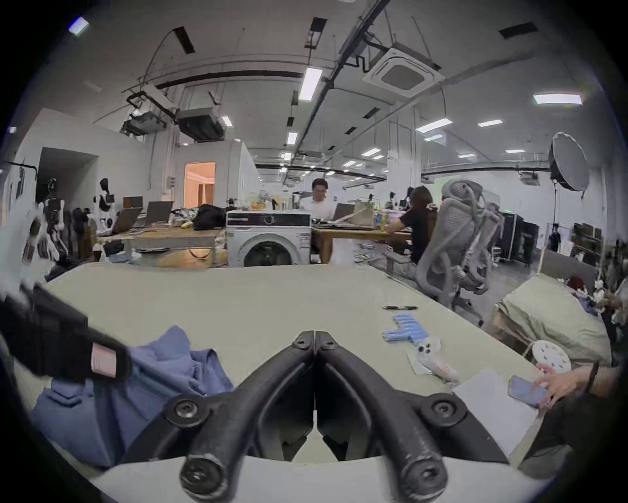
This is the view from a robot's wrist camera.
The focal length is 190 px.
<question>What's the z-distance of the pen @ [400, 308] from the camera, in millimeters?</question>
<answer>566 mm</answer>
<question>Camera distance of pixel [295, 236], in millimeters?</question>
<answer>1259 mm</answer>
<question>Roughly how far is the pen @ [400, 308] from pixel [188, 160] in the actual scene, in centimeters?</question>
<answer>681.1 cm</answer>
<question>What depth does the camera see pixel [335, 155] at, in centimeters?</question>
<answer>851.3 cm</answer>
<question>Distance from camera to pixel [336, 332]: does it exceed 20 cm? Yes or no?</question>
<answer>yes</answer>
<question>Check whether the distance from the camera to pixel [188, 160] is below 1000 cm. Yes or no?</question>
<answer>yes</answer>
